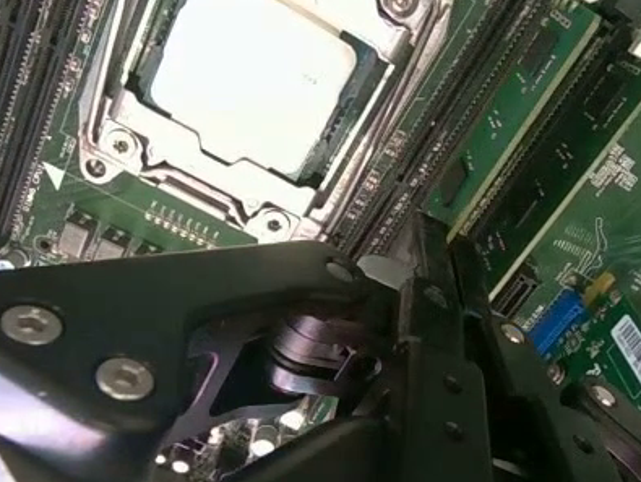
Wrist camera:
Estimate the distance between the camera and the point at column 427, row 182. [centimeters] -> That's 18.2 cm.
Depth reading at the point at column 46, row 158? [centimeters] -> The depth is 19.1 cm.
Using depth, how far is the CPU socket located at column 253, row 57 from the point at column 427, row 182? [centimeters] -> About 5.7 cm, straight-line.
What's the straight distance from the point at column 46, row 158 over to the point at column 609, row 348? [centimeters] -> Around 16.4 cm, point to point.
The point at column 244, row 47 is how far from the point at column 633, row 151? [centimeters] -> I'd say 10.9 cm.
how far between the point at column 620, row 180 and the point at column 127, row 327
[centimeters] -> Around 14.9 cm.
